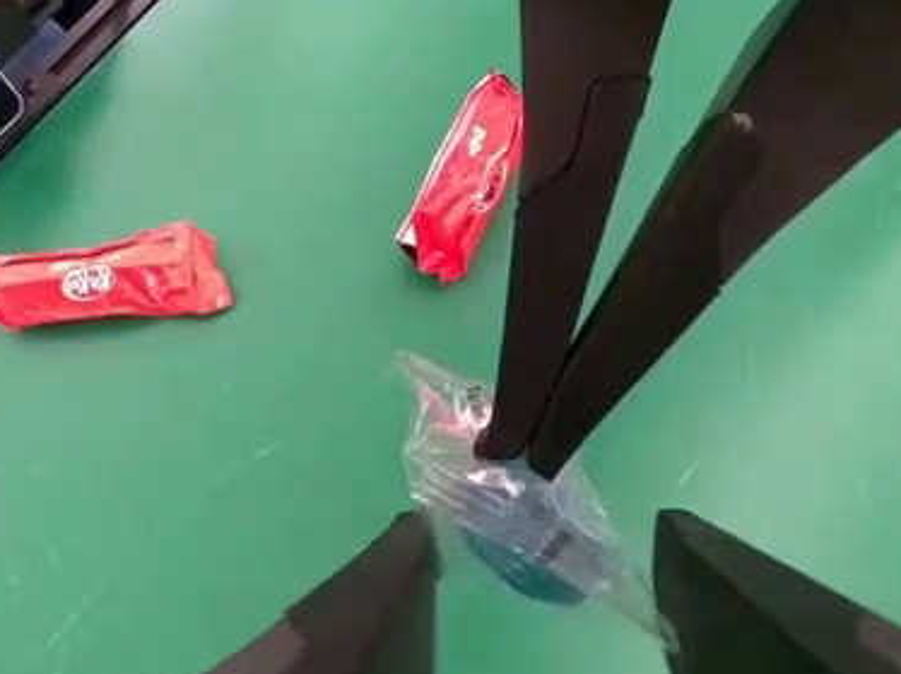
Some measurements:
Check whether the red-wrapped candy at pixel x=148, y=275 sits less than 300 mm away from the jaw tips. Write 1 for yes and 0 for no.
1
